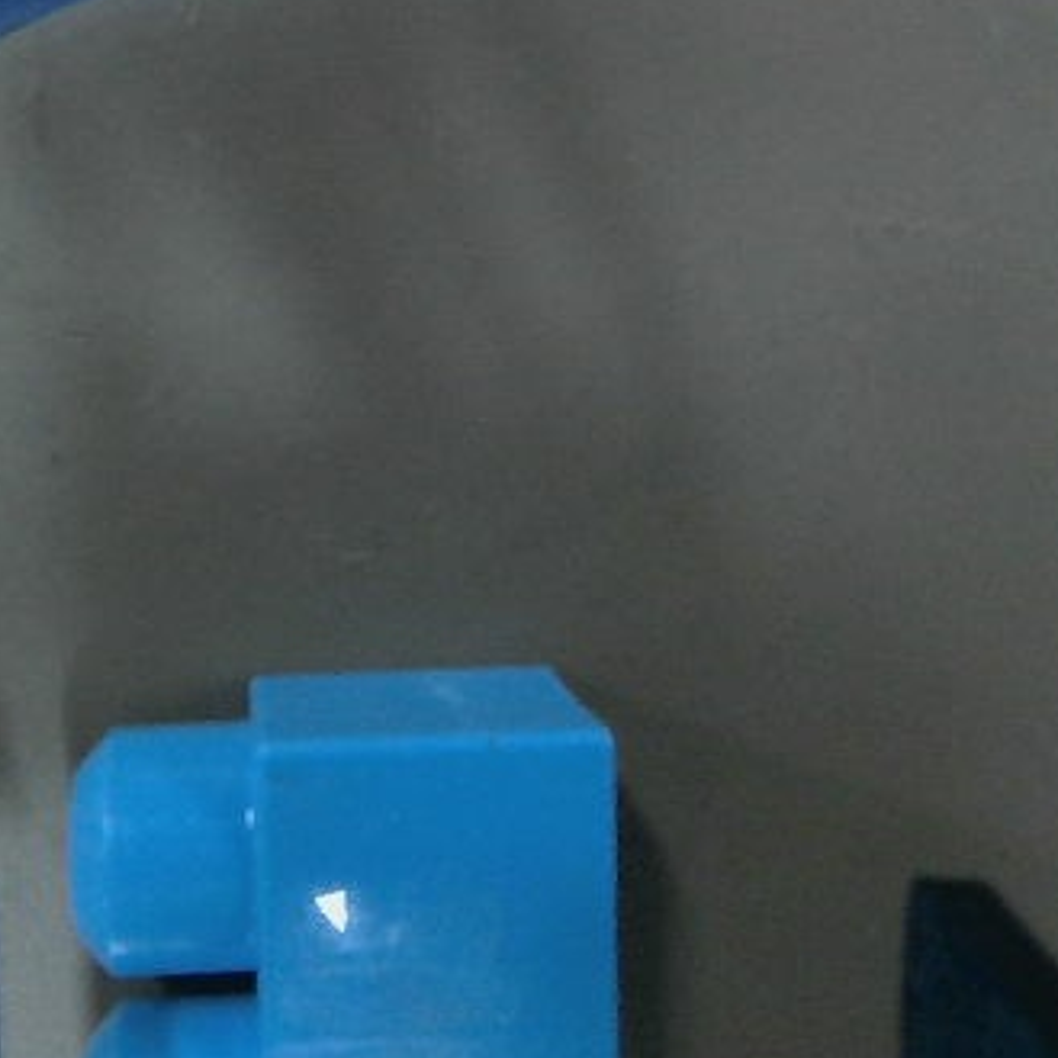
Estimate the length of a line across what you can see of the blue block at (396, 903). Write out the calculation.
Actual size ≈ 5.7 cm
Edge pixels: (75, 903), (612, 903)
Apparent size = 612 - 75 = 537 px
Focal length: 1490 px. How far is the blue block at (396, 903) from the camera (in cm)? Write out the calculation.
Distance from the camera = focal length · actual size / apparent size = 1490 · 5.7 / 537 = 15.8 cm
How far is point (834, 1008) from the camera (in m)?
0.191
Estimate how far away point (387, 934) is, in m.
0.155
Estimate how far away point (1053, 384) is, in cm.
19.0
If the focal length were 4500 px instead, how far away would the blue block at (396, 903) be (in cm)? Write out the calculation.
Distance from the camera = focal length · actual size / apparent size = 4500 · 5.7 / 537 = 47.8 cm
